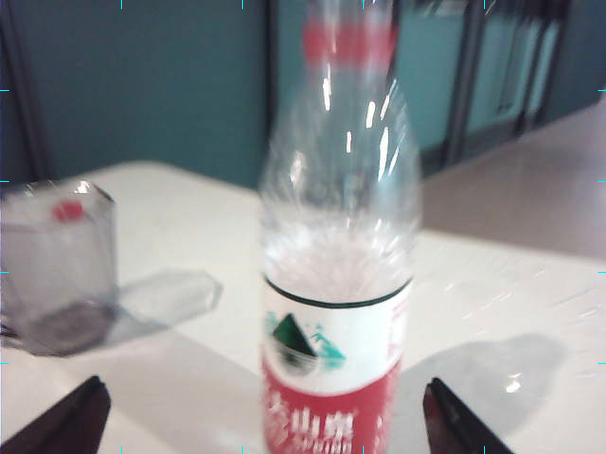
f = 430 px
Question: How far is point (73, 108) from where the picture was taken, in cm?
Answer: 129.2

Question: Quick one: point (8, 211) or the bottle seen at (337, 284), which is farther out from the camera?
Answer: point (8, 211)

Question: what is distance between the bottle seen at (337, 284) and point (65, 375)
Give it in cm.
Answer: 22.9

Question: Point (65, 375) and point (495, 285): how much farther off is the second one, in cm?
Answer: 11.9

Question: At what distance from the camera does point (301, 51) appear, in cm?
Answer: 190.4

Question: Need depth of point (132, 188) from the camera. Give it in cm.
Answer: 59.9

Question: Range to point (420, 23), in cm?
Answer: 254.0

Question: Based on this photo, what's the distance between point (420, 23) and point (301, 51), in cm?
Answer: 102.9

